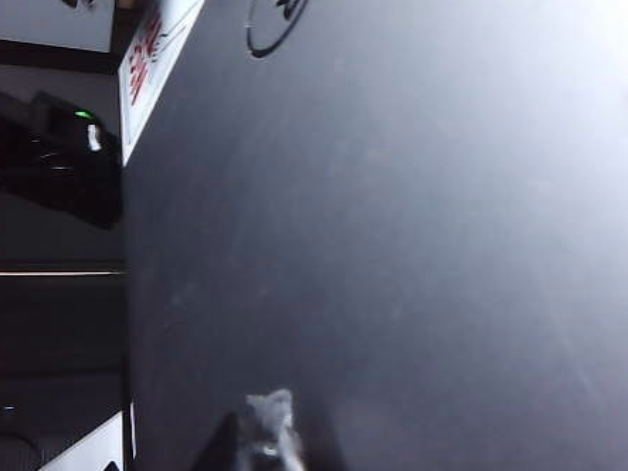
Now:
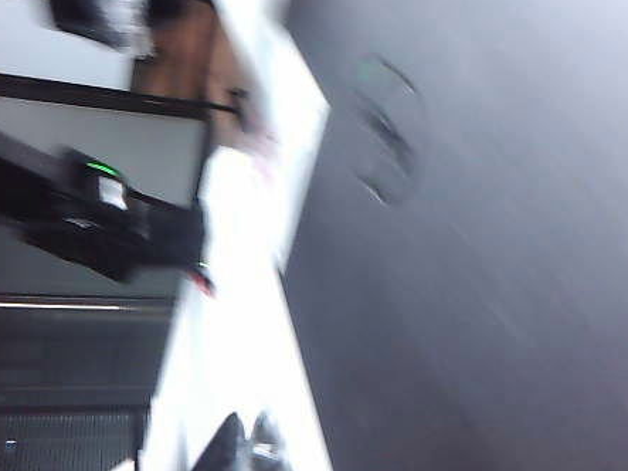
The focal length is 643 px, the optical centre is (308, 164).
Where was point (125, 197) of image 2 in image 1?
[98, 138]
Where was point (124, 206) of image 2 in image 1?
[97, 147]
